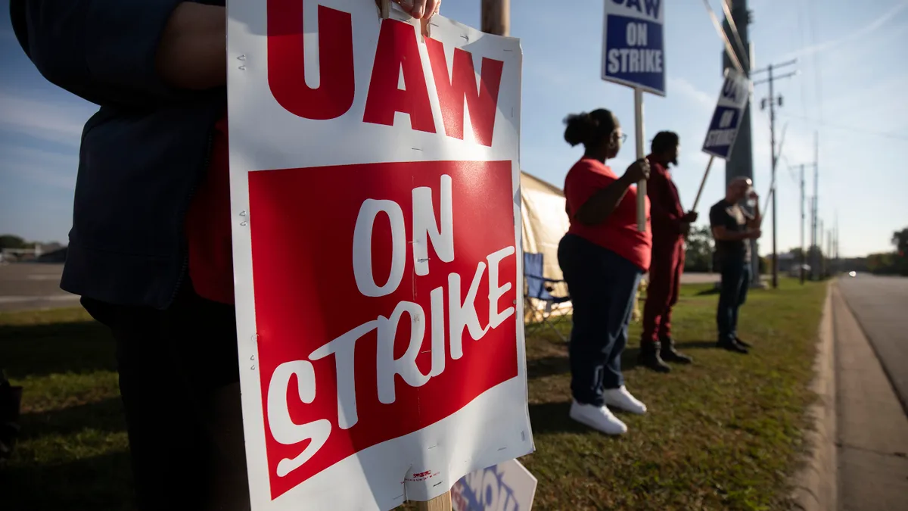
Measured from the camera, the farther of the woman in red shirt and the man in red tracksuit at column 663, row 257 is the man in red tracksuit.
In the comparison between point column 436, row 434 and the white sneaker at column 598, row 419, the closer to the camera is point column 436, row 434.
From the viewpoint of this photo, the wooden stake at column 639, row 154 is 2.93 m away.
Between point column 614, row 42 and point column 504, row 164, the nearer to the camera turns out to be point column 504, row 164.
The estimated depth of point column 153, row 19 from the camera is 1.20 m.
